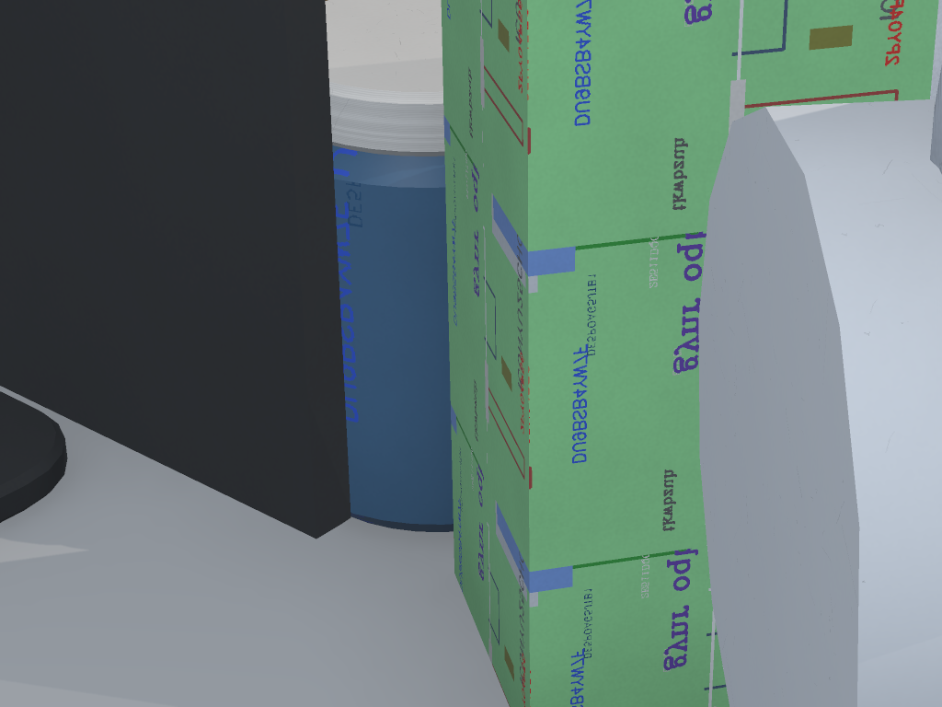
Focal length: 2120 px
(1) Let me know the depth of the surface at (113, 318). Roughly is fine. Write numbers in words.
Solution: Three hundred fifty-two millimetres.
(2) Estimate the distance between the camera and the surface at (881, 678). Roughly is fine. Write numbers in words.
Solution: Two hundred forty-four millimetres.
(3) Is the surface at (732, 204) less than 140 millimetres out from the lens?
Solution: No.
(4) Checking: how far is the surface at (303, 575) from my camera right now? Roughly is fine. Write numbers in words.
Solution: Four hundred ninety-four millimetres.
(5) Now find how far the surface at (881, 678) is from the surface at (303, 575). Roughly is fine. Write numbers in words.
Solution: Two hundred sixty-five millimetres.
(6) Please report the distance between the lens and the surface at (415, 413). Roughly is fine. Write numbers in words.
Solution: Four hundred eighty-seven millimetres.
